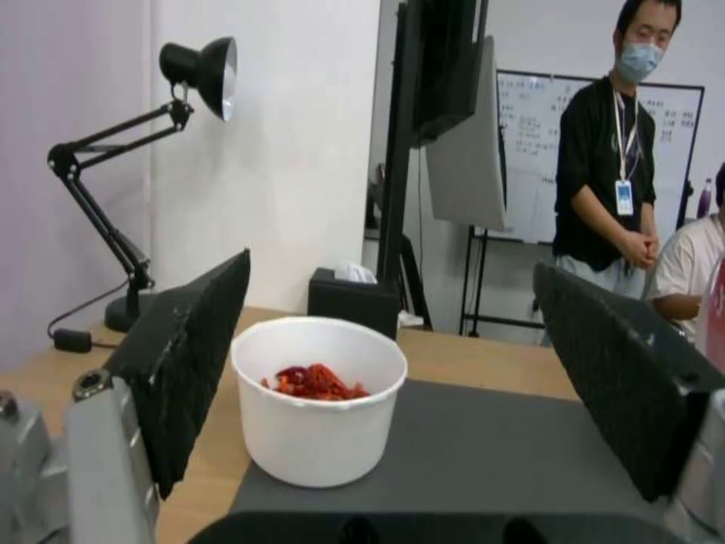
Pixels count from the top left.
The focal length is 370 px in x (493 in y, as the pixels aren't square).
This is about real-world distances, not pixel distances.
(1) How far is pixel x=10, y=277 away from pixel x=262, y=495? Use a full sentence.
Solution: The segment joining pixel x=10, y=277 and pixel x=262, y=495 has a length of 96.6 cm.
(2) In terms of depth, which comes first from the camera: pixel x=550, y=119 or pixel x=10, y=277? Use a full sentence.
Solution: Between pixel x=550, y=119 and pixel x=10, y=277, the one closer to the camera is pixel x=10, y=277.
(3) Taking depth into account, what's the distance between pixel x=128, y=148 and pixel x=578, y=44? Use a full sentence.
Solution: The Euclidean distance from pixel x=128, y=148 to pixel x=578, y=44 measures 311.9 cm.
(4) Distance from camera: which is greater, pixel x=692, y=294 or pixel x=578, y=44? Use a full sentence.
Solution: Between pixel x=692, y=294 and pixel x=578, y=44, the greater distance from the camera belongs to pixel x=578, y=44.
